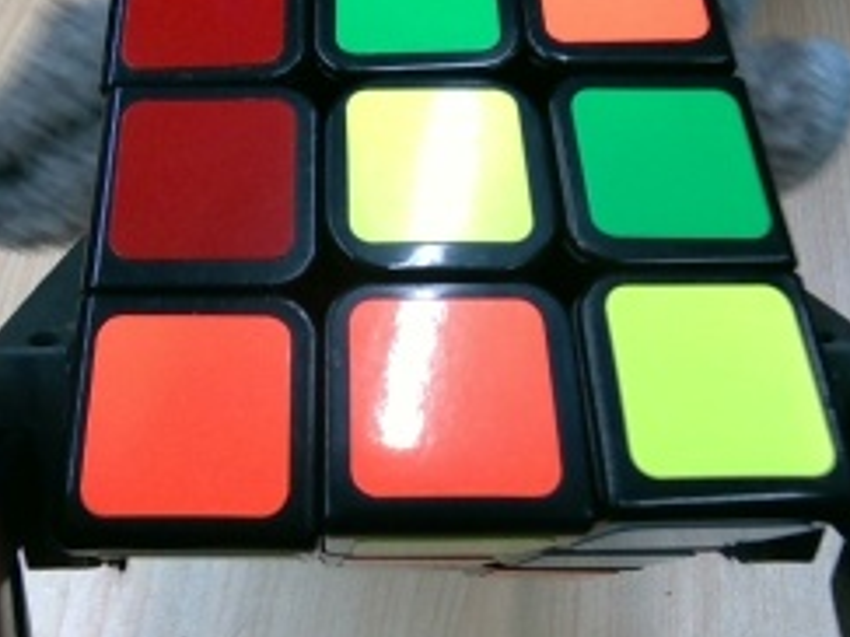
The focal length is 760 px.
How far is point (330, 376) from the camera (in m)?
0.068
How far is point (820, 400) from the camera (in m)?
0.067
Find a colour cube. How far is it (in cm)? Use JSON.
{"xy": [452, 355], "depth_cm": 6.9}
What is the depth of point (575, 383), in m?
0.068
